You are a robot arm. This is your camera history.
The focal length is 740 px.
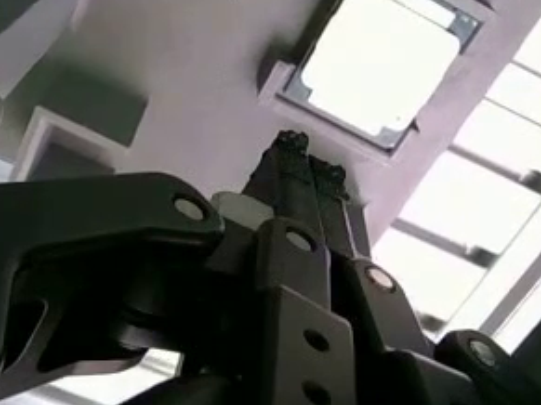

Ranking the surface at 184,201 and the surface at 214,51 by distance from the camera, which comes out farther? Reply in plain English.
When the surface at 184,201 and the surface at 214,51 are compared by camera distance, the farther is the surface at 214,51.

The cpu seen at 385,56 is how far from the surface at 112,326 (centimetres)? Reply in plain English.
From the surface at 112,326 to the cpu seen at 385,56 it is 17.0 centimeters.

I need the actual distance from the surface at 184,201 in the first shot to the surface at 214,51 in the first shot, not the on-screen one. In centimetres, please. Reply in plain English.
The Euclidean distance from the surface at 184,201 in the first shot to the surface at 214,51 in the first shot measures 16.1 centimeters.

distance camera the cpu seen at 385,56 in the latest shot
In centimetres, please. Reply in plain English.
The cpu seen at 385,56 in the latest shot lies at roughly 25.1 centimeters from the camera.

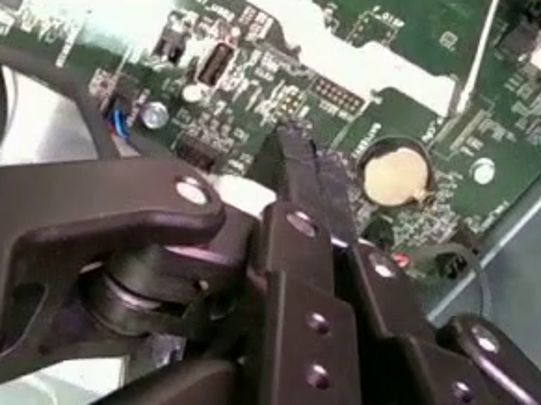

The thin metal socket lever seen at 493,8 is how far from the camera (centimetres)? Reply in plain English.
Measured from the camera, the thin metal socket lever seen at 493,8 is 20.0 centimeters away.

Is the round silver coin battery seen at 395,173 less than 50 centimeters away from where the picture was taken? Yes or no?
yes

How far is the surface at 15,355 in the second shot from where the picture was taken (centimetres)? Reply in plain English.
From where the picture was taken, the surface at 15,355 in the second shot is about 9.5 centimeters away.

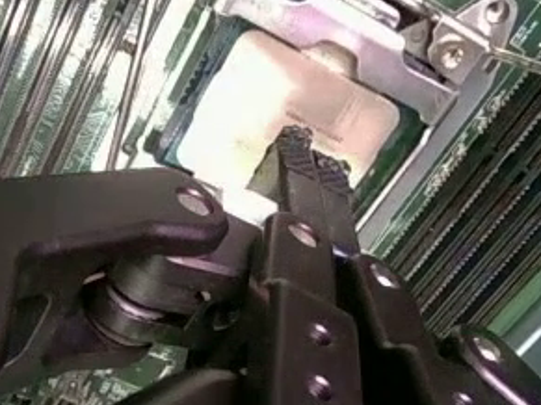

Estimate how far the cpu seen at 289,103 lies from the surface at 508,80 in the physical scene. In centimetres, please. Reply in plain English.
Measured in 3D, the distance from the surface at 508,80 to the cpu seen at 289,103 is 5.3 centimeters.

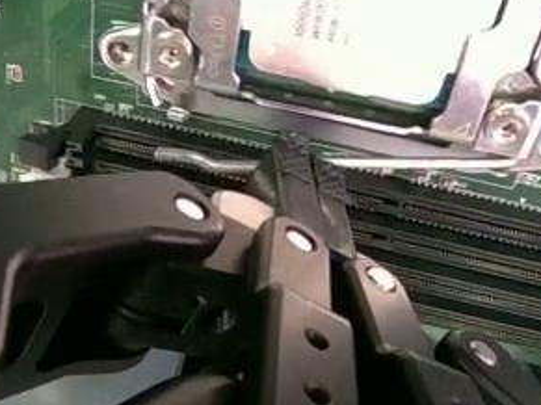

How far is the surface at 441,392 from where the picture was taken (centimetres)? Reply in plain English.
The estimated depth of the surface at 441,392 from the camera is 9.4 centimeters.

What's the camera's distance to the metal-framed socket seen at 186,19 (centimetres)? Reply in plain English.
The metal-framed socket seen at 186,19 sits 14.9 centimeters from the camera.

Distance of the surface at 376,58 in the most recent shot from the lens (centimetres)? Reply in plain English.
Seen from the camera, the surface at 376,58 in the most recent shot lies at a depth of 14.3 centimeters.

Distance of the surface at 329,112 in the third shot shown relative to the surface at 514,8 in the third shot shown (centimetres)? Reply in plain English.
The surface at 514,8 in the third shot shown and the surface at 329,112 in the third shot shown are 4.7 centimeters apart.

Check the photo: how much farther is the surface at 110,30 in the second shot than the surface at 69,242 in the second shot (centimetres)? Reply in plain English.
Behind the surface at 69,242 in the second shot, at a greater camera distance, sits the surface at 110,30 in the second shot, by 11.3 centimeters.

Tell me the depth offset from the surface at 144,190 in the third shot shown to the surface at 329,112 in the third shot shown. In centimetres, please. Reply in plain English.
The difference in camera distance, the surface at 329,112 in the third shot shown minus the surface at 144,190 in the third shot shown, is 6.5 centimeters.

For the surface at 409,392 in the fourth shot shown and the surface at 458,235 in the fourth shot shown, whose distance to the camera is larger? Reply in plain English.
Depth comparison of the surface at 409,392 in the fourth shot shown and the surface at 458,235 in the fourth shot shown: the farther is the surface at 458,235 in the fourth shot shown.

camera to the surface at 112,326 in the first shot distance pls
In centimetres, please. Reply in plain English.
The camera depth at the surface at 112,326 in the first shot is 10.8 centimeters.

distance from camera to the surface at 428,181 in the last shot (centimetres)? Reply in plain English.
The surface at 428,181 in the last shot appears at a camera distance of 16.6 centimeters.

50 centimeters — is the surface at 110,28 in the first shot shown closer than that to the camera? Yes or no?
yes

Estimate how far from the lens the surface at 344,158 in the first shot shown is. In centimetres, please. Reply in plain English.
The camera is separated from the surface at 344,158 in the first shot shown by 28.8 centimeters.

